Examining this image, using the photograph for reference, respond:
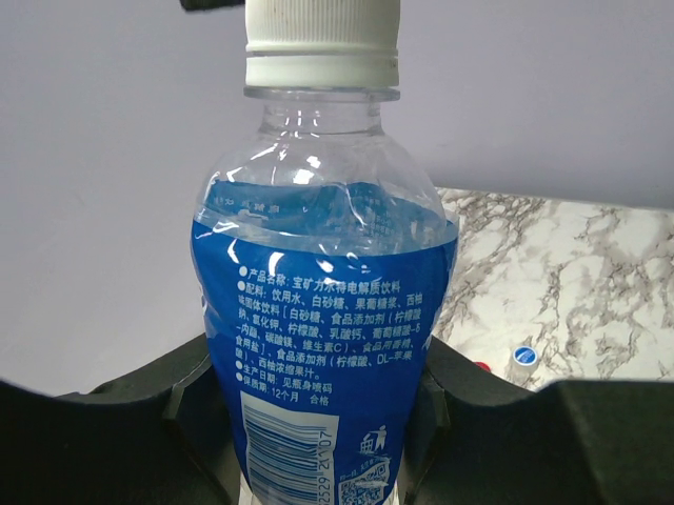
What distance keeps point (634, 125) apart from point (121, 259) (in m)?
0.812

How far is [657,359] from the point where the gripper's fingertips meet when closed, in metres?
0.530

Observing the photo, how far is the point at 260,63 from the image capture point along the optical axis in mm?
80

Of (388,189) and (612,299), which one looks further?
(612,299)

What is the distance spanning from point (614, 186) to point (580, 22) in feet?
0.932

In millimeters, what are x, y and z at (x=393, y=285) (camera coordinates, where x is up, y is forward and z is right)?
(-5, 75, 10)

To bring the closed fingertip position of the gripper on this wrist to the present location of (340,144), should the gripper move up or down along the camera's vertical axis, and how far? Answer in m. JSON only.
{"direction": "up", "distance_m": 0.042}

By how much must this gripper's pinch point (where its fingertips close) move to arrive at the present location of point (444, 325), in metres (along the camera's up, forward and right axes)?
(-0.084, 0.472, 0.164)

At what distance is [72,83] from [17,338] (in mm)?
334

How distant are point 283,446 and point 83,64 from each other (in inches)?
24.31

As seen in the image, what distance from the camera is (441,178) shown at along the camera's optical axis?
91.1 centimetres

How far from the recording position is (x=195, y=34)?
0.642 meters

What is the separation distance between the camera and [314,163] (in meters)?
0.083

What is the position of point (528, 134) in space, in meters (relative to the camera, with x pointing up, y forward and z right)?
(0.222, 0.735, 0.336)

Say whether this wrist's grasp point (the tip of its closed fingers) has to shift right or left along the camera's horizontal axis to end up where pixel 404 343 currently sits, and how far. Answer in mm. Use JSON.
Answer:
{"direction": "right", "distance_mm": 19}

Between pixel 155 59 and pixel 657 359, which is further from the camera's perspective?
pixel 155 59

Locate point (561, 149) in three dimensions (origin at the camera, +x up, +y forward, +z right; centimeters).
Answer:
(19.0, 72.1, 39.0)

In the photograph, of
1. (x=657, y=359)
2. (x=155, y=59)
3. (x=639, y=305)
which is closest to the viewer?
(x=657, y=359)

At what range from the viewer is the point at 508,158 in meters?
0.788

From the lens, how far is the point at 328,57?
7.7cm

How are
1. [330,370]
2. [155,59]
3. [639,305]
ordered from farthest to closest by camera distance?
[155,59]
[639,305]
[330,370]

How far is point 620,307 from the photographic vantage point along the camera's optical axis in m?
0.553

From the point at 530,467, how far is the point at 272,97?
0.076m

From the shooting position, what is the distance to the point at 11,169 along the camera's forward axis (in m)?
0.487

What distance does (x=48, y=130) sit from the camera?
0.510 meters

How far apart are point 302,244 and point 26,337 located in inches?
24.34

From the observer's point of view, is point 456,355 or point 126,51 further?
point 126,51
